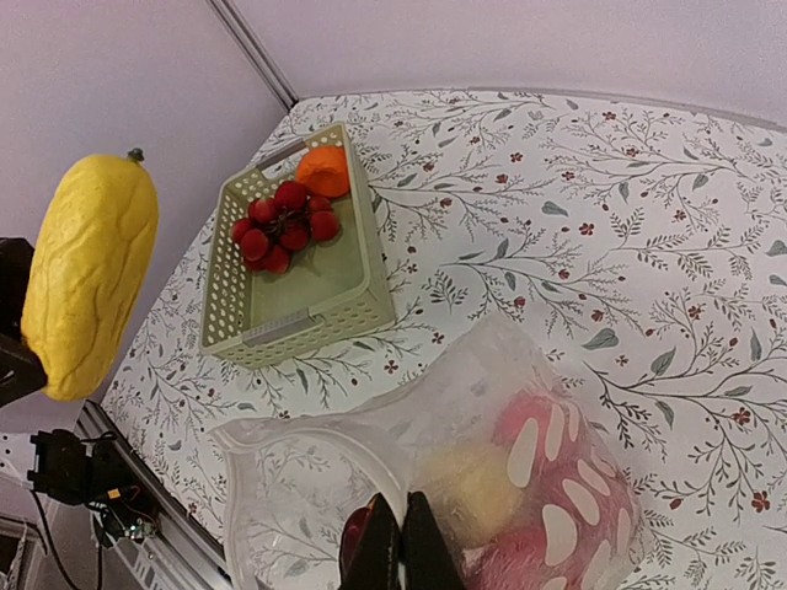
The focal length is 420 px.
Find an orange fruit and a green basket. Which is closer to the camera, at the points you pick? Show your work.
Orange fruit: pixel (324, 172), depth ≈ 52.6 cm
Green basket: pixel (255, 337), depth ≈ 39.2 cm
Comparison: 39.2 < 52.6
Closer: green basket
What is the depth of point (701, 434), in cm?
26.8
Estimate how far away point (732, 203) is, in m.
0.346
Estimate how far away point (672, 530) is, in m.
0.243
